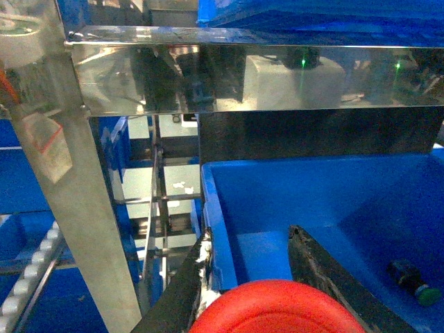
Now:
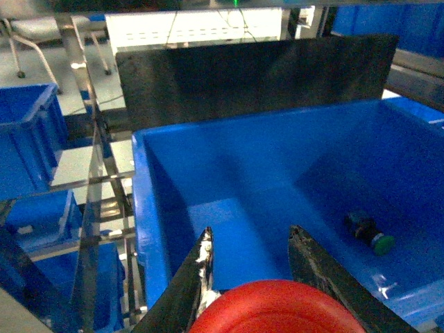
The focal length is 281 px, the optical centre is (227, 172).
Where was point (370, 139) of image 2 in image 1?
[417, 190]
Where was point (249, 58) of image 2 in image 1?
[309, 110]
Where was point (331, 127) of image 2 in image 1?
[379, 176]
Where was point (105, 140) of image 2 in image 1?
[161, 164]
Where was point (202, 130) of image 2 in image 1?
[261, 168]
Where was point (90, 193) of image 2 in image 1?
[151, 212]
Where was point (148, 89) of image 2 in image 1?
[221, 129]
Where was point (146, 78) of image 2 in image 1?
[220, 120]
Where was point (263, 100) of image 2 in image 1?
[317, 146]
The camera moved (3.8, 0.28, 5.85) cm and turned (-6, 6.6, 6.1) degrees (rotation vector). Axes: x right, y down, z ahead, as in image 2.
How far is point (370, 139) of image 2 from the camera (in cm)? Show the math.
In image 1: (417, 190)
Lens distortion: small
Corrected for the turn = (417, 190) rotated by (6, -6.6, -6.1) degrees = (373, 143)
Parallax in y = 143 - 139 = 4 px, too small to triangulate
Depth by eye: about 55.8 cm
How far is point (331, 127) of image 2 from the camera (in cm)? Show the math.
In image 1: (379, 176)
Lens distortion: small
Corrected for the turn = (379, 176) rotated by (6, -6.6, -6.1) degrees = (338, 133)
Parallax in x = 338 - 331 = 7 px, too small to triangulate
Depth by eye: about 52.6 cm
